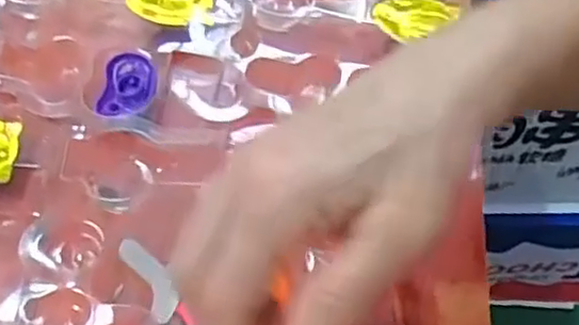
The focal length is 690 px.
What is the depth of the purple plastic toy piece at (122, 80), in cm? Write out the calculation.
Opposite edges: (126, 52), (126, 116)
Real size ≈ 3.7 cm
Size in pixels = 116 - 52 = 64 px
Distance from the camera = focal length * real size / size in pixels = 690 * 3.7 / 64 = 39.9 cm
